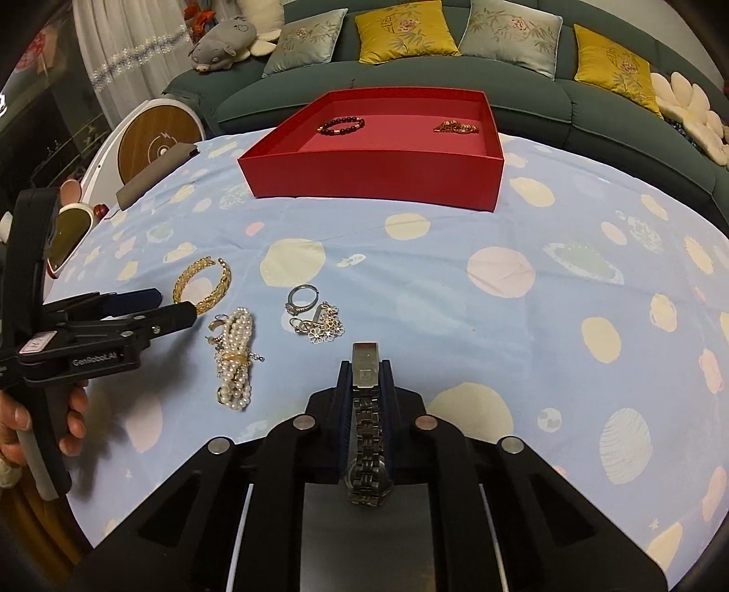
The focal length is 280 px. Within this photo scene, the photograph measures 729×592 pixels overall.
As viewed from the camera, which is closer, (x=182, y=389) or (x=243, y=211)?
(x=182, y=389)

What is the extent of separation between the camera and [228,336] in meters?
0.163

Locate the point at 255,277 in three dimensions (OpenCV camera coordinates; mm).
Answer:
(-83, -14, 200)

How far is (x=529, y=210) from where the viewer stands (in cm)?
20.1

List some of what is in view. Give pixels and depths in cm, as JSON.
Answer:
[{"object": "green sofa", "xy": [410, 78], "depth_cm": 66.7}, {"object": "silver metal watch", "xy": [367, 410], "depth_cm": 10.8}, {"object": "blue planet-print cloth", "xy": [547, 319], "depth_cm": 14.4}]

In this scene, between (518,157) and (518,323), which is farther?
(518,157)

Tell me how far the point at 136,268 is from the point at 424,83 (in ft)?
2.802

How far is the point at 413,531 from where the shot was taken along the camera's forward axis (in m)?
0.093

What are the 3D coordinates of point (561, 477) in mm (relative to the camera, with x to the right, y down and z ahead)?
(49, 45, 45)

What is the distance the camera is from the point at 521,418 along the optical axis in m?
0.116

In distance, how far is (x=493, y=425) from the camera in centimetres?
11.7

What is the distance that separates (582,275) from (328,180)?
8.58 inches

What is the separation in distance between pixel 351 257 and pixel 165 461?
0.193m

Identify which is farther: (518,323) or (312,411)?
(518,323)

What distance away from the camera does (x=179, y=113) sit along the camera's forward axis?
83.3 cm

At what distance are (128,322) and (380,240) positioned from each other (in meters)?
0.177

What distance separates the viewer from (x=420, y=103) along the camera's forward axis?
0.335 m

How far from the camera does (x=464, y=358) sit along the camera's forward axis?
141 millimetres
